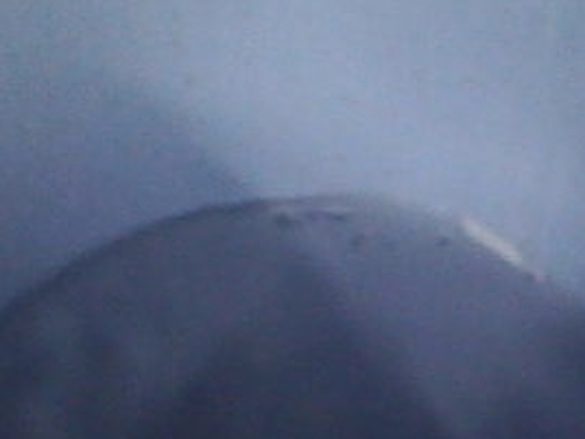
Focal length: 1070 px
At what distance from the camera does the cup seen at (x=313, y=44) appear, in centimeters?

Roughly 11cm from the viewpoint.

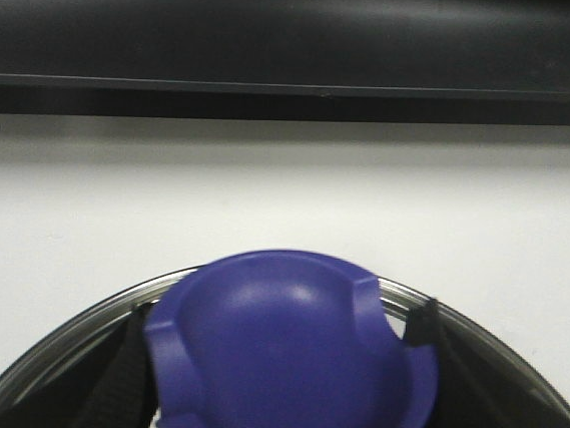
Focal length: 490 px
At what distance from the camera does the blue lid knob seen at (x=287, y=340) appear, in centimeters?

Roughly 12cm from the viewpoint.

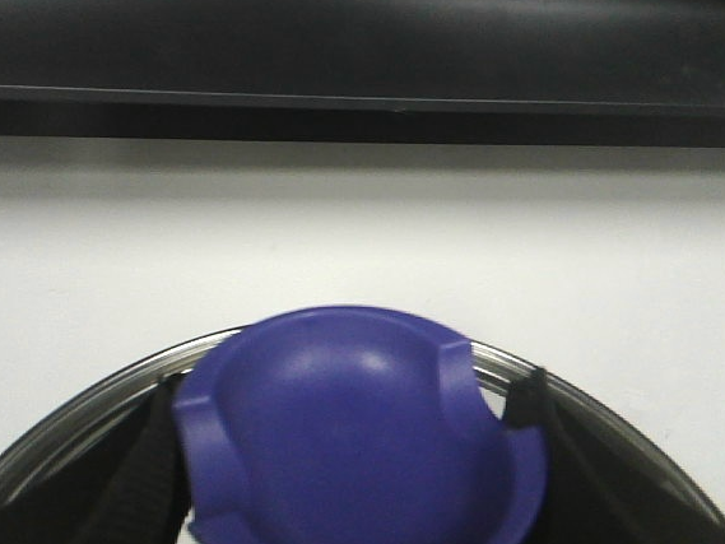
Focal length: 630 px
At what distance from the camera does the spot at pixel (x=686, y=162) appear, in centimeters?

Roughly 41cm from the viewpoint.

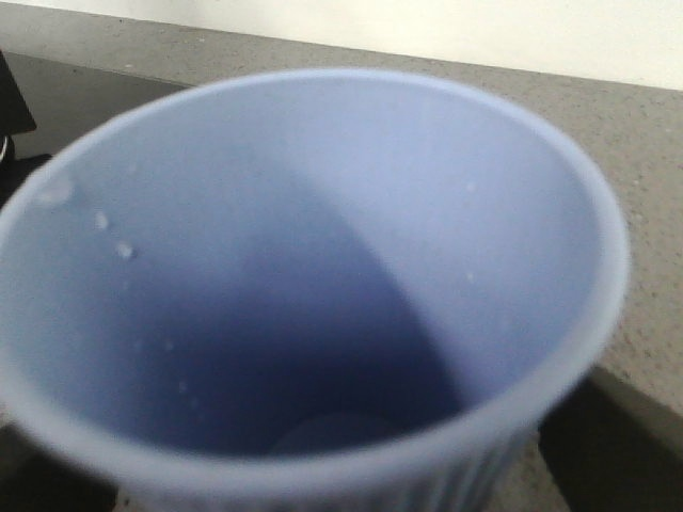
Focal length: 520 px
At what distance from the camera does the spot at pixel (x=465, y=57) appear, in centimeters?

Roughly 36cm from the viewpoint.

